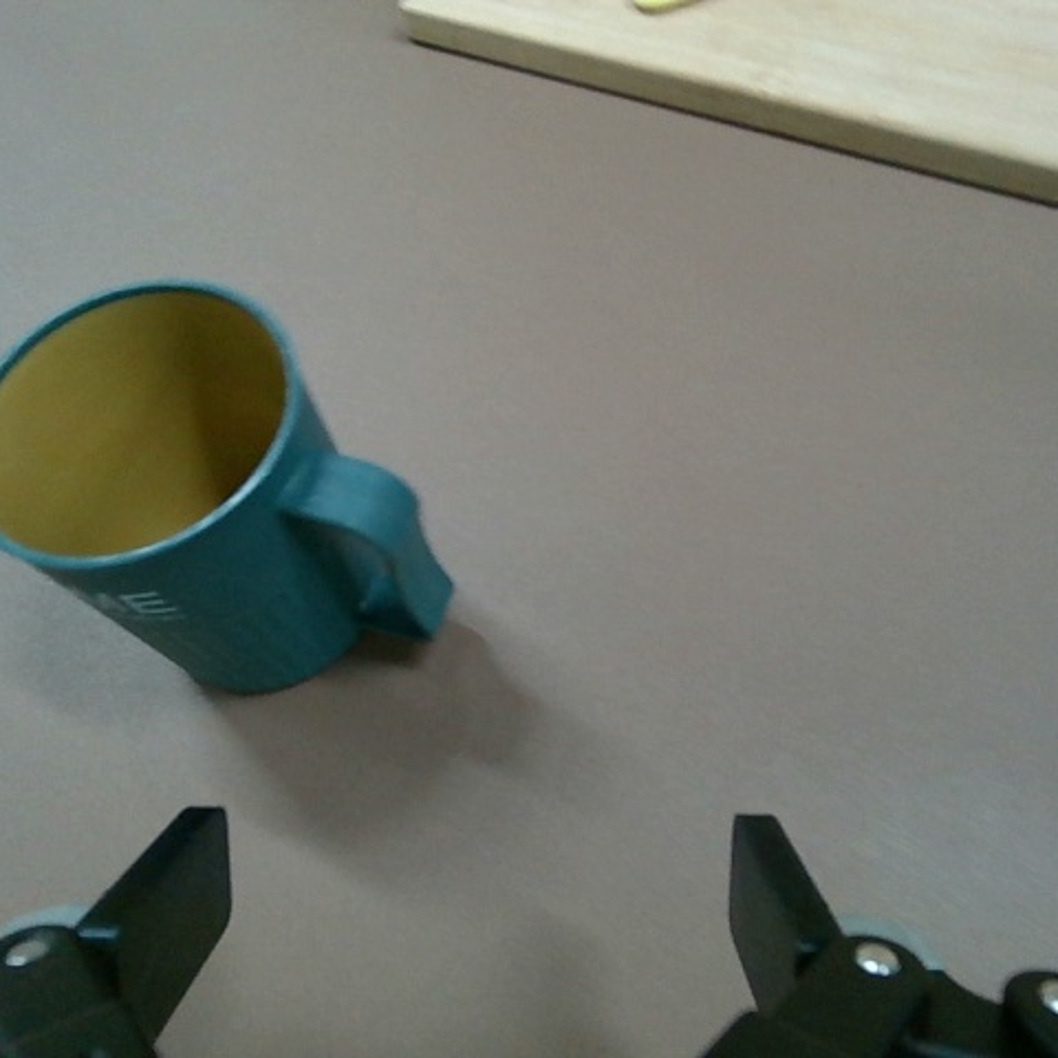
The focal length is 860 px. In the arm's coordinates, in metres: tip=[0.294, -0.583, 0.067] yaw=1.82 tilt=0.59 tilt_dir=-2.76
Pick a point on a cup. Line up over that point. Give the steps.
Cup: pixel (157, 508)
Spot straight below the gripper: (523, 900)
Error right in the image: about -0.110 m
Error up in the image: about 0.112 m
Image right, in the arm's axes = (cos(yaw), sin(yaw)) = (cos(1.82), sin(1.82)) = (-0.247, 0.969)
Image up, in the arm's axes = (-sin(yaw), cos(yaw)) = (-0.969, -0.247)
Move = error right * image right + error up * image up = -0.110 * (-0.247, 0.969) + 0.112 * (-0.969, -0.247) = (-0.081, -0.134) m
Target = tip + move = (0.294, -0.583) + (-0.081, -0.134) = (0.213, -0.717) m
Distance to move = sqrt((-0.081)^2 + (-0.134)^2) = 0.157 m
Lined up before the move (within 0.02 m)? 0.157 >= 0.02, so no
